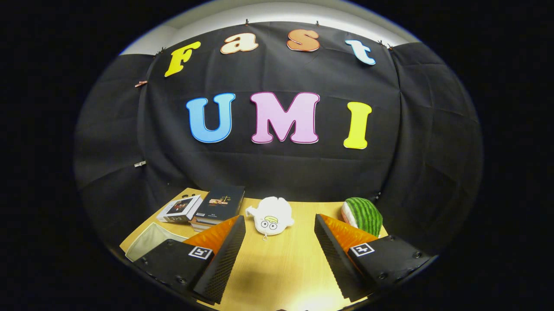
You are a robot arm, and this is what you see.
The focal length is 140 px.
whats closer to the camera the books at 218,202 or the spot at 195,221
spot at 195,221
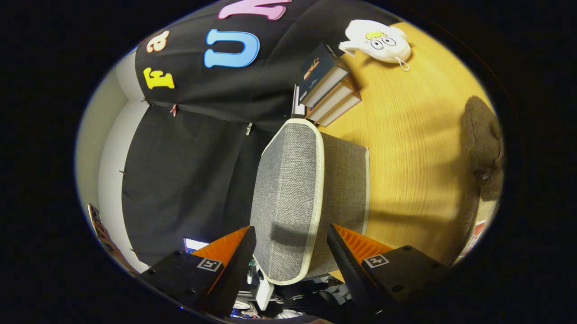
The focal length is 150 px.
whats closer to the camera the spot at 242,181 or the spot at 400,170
spot at 400,170
